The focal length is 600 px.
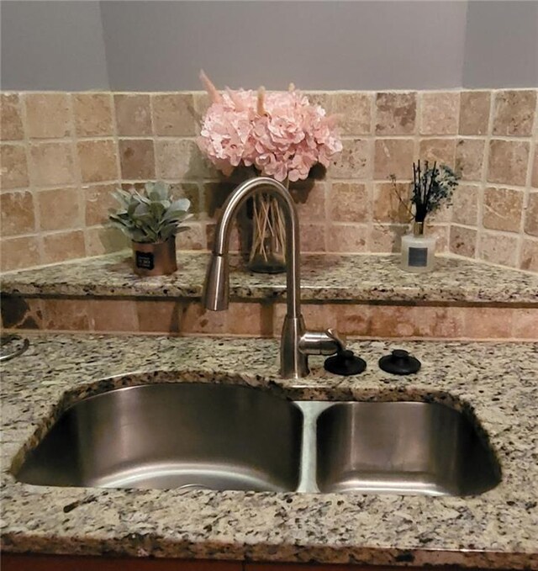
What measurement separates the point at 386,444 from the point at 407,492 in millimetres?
92

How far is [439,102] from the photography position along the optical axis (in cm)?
127

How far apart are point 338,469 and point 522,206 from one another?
0.64m

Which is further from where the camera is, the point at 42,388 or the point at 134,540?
the point at 42,388

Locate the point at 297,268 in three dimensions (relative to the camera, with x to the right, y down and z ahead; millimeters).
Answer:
(50, -30, 1055)

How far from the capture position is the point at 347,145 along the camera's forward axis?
4.31 feet

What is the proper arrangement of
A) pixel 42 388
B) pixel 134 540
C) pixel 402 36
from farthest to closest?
pixel 402 36
pixel 42 388
pixel 134 540

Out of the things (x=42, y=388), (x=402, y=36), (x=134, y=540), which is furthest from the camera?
(x=402, y=36)

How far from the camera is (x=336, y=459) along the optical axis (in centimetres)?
109

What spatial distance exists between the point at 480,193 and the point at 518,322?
0.93 ft

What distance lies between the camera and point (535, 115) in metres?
1.16

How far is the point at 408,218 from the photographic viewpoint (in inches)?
53.2

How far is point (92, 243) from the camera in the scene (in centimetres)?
140

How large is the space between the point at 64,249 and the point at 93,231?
78 millimetres

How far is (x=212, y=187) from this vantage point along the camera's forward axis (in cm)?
138

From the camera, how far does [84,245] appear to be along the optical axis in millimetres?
1386

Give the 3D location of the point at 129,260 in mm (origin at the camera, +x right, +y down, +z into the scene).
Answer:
(-324, -58, 1389)

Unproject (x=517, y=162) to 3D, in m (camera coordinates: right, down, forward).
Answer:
(0.50, -0.25, 1.20)

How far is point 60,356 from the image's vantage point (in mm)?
1192

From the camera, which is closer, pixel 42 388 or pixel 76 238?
pixel 42 388

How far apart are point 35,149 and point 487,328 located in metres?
1.01

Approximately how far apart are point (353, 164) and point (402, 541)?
0.84m

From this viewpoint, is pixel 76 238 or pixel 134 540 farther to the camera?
pixel 76 238
